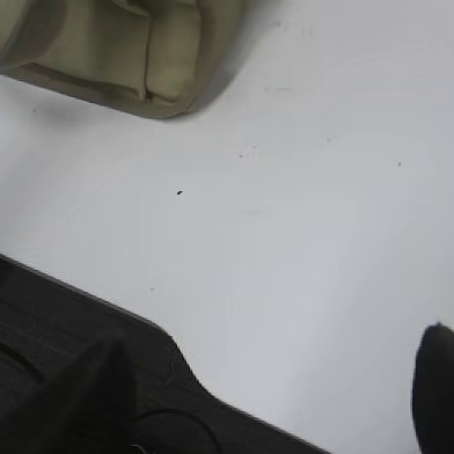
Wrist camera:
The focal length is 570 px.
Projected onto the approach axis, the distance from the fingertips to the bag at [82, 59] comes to 28.5cm.
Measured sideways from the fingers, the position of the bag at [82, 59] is 11.6cm to the left.
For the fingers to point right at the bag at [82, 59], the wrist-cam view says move up.
